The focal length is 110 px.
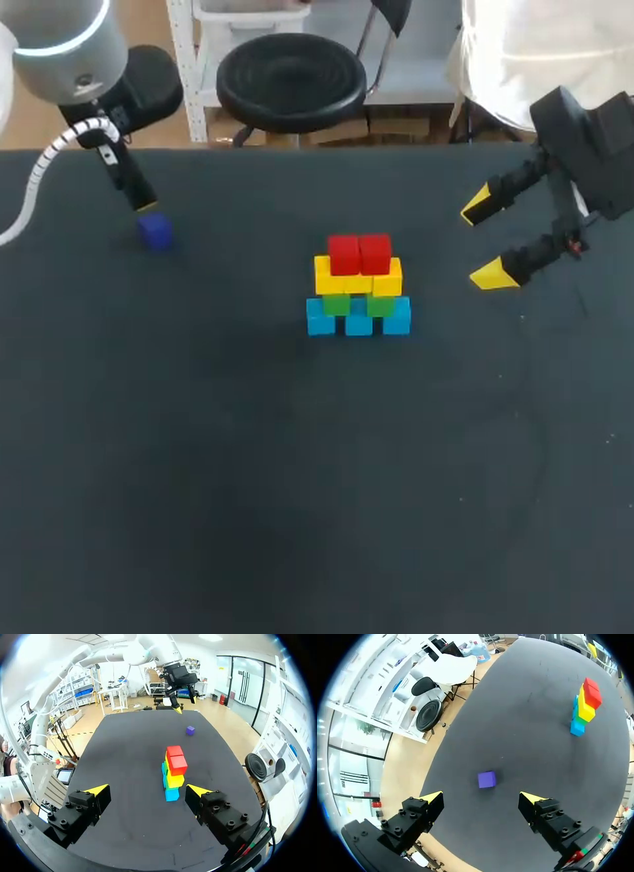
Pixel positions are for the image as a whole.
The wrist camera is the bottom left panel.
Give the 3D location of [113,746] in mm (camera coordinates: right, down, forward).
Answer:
(-162, -13, 424)

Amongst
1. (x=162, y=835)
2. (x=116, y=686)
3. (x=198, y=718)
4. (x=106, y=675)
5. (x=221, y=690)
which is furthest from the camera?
(x=221, y=690)

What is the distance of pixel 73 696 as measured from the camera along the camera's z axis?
2384mm

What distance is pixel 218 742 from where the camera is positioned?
42.9cm

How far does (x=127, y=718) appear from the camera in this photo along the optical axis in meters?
0.602

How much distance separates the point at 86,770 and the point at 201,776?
0.400 m

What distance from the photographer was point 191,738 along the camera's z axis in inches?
17.99

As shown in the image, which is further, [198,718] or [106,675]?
[106,675]

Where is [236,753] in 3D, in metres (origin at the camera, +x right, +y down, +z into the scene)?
(1.519, 0.076, 1.416)

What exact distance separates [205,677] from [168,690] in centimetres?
504.3

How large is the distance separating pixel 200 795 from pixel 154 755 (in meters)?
0.314

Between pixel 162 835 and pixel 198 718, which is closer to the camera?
pixel 162 835

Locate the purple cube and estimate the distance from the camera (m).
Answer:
(189,730), 0.462 m

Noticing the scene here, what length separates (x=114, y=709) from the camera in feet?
9.185

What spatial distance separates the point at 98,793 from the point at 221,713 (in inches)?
146.13

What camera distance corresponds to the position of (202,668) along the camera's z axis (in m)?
3.235

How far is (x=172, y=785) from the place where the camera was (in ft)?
0.705

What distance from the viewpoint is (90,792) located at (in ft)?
0.258

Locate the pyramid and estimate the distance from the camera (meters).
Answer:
(173,770), 0.200 meters
